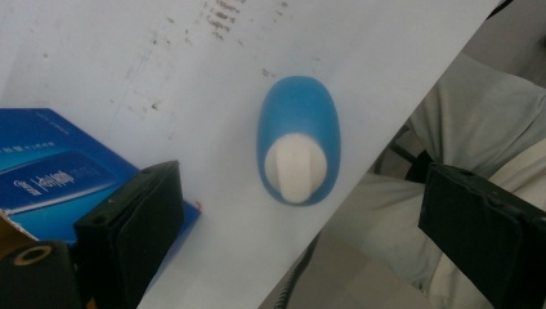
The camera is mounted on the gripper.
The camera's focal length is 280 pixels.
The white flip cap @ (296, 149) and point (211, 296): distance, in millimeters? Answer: 336 mm.
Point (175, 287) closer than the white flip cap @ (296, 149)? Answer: No.
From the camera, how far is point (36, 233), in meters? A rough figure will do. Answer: 0.21 m.
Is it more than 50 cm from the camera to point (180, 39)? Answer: No.
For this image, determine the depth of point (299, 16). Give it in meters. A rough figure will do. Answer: 0.30 m.
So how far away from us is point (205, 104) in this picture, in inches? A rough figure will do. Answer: 13 in.
